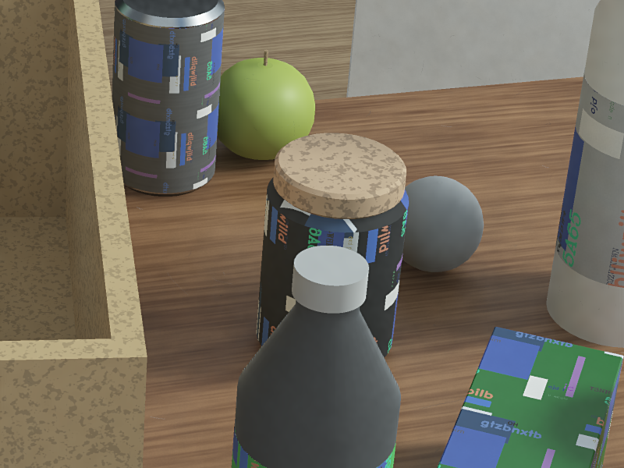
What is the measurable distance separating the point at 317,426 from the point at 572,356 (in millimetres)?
226

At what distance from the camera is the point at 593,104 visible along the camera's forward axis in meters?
1.063

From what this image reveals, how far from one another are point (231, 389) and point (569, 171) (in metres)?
0.226

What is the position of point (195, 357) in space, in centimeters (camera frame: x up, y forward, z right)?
(-6.8, 107.8, -6.4)

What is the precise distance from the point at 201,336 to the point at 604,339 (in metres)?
0.228

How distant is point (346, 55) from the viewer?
3541mm

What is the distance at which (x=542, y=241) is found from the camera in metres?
1.213

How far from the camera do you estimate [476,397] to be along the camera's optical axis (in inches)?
36.95

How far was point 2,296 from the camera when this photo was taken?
1.110 m

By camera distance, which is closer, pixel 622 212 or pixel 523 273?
pixel 622 212

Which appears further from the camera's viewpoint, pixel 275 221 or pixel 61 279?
pixel 61 279

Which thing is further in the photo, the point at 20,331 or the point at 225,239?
the point at 225,239

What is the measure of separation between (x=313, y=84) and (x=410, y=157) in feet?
7.063

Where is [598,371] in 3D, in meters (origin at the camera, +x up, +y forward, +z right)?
(-0.067, 0.965, 0.140)

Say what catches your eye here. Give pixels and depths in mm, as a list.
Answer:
- bottle (319, 377): 787 mm
- jar (337, 211): 1015 mm

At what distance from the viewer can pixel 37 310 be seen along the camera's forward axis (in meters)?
1.100

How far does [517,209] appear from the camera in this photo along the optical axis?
1.245 metres

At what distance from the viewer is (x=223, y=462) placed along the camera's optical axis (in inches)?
39.41
